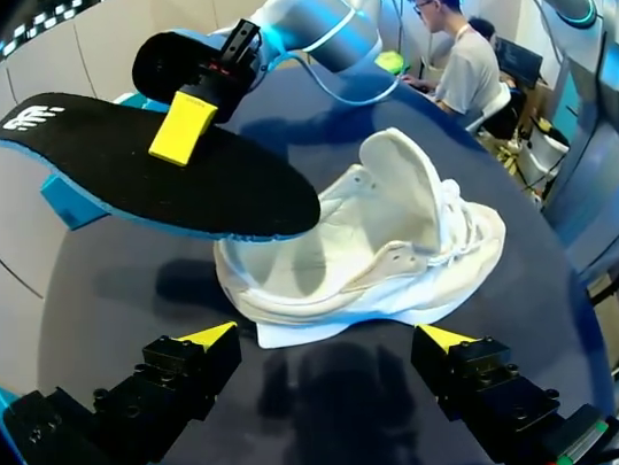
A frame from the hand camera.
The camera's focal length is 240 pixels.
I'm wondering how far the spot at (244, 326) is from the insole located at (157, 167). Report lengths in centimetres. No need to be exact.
About 18 cm

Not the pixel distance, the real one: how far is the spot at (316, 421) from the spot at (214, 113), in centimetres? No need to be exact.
About 24 cm

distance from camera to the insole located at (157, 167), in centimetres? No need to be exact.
About 9 cm

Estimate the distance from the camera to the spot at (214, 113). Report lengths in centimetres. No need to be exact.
About 12 cm

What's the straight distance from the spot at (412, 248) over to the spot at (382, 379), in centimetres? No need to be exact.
About 13 cm

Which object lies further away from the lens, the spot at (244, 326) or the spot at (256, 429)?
The spot at (244, 326)

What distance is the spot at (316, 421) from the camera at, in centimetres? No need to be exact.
About 16 cm

